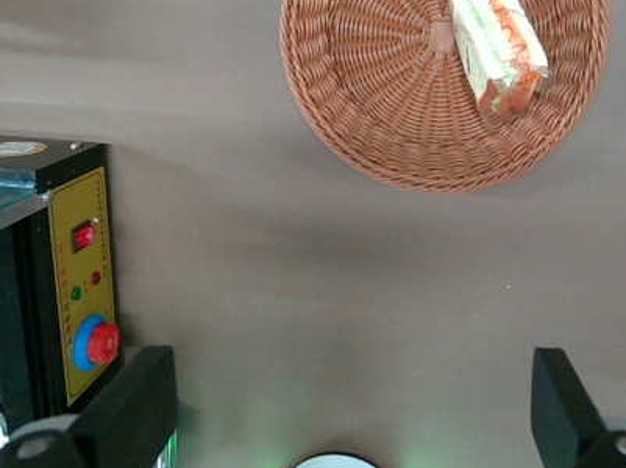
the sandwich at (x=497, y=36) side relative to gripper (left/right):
right
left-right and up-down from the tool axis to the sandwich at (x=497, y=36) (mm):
right by 89; up by 98
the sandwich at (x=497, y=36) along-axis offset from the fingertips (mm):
345
